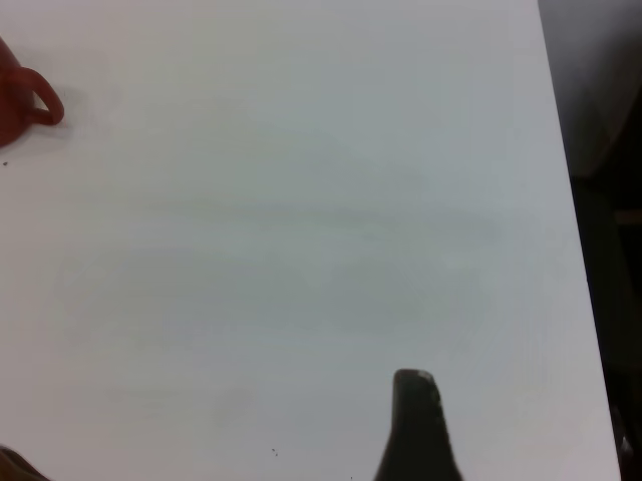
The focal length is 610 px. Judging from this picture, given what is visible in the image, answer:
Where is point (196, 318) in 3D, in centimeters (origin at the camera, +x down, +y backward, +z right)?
(6.0, -50.1, -9.8)

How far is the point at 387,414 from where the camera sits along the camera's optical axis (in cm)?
46.8

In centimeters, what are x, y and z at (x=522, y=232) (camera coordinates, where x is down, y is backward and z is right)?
(-1.1, -55.1, 18.5)

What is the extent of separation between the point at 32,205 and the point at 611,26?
2.755 feet

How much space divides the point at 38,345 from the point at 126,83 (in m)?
0.278

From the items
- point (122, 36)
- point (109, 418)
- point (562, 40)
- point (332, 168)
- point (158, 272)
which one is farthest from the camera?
point (562, 40)

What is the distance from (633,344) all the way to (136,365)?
62.1 centimetres

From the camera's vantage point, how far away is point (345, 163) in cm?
58.1

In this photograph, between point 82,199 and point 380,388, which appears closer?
point 380,388

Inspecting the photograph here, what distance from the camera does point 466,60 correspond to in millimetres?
650

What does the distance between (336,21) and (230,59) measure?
127 millimetres

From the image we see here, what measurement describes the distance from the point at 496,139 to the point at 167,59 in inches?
13.55

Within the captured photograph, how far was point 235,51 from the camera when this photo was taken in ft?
2.117

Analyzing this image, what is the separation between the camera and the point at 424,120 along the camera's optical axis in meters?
0.609

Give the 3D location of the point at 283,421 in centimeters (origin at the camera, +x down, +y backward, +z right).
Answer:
(13.3, -46.3, -2.4)

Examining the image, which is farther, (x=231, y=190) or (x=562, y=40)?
(x=562, y=40)

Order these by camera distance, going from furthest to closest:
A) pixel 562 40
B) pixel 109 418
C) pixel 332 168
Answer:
pixel 562 40 > pixel 332 168 > pixel 109 418

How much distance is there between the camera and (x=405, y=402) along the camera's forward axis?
0.367 feet

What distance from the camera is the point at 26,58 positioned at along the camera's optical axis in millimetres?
630

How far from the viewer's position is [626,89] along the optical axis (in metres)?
1.031

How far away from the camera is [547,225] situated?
0.555 m

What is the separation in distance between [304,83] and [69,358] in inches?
13.59

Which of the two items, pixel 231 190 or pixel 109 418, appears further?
pixel 231 190
